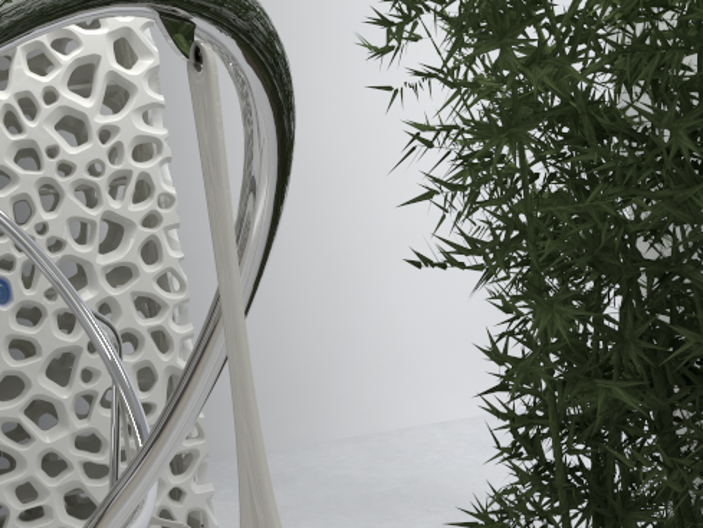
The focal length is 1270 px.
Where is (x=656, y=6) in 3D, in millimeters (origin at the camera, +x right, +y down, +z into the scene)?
(808, -687, 3444)

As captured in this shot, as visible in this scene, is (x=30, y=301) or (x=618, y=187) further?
(x=30, y=301)

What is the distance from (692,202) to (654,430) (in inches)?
31.2

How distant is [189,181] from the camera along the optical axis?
324 inches

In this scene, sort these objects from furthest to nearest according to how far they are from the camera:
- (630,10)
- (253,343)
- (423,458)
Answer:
(253,343)
(423,458)
(630,10)

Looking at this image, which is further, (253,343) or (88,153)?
(253,343)

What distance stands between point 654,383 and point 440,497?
3.28 meters

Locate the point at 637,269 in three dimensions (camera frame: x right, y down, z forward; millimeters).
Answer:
(772, 12, 3556)

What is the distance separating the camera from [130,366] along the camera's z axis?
593cm

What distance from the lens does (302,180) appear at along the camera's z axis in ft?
27.6

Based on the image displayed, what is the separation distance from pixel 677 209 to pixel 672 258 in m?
0.18

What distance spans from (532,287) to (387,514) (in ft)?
11.4

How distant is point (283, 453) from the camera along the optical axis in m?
8.27

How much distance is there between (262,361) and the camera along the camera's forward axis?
8400mm

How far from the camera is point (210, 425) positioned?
8.33m

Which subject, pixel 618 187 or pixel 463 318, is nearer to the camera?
pixel 618 187

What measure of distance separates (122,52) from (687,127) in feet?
12.7

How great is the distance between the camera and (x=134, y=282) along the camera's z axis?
19.5 feet

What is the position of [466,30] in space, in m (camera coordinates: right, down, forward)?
(0.29, -0.60, 3.28)

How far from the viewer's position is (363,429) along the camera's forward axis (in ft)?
28.2

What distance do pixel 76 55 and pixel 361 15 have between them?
306 cm

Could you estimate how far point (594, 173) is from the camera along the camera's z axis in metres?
3.69

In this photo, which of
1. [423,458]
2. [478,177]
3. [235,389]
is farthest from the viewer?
[423,458]
